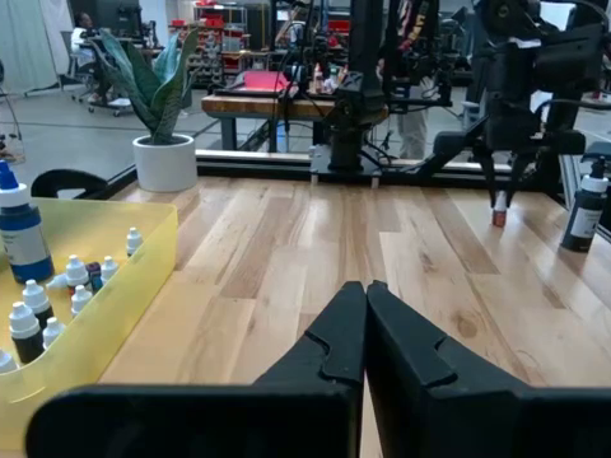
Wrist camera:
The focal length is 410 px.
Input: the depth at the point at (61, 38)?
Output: 4.652 meters or so.
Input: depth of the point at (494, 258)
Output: Maybe 0.506 meters.
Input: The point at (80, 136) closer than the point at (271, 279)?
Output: Nope.
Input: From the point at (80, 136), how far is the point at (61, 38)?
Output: 1.453 meters
